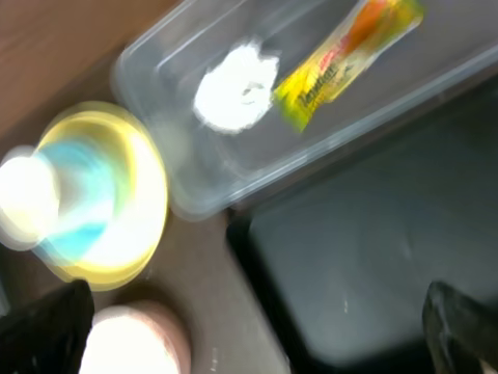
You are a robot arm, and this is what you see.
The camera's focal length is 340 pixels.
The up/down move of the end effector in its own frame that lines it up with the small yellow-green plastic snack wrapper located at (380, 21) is 7.9 cm up.
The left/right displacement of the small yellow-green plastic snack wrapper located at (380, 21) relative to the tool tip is 9.7 cm to the right.
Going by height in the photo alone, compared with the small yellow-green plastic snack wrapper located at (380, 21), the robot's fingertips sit lower.
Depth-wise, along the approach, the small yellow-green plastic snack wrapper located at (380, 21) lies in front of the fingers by 21.8 cm.
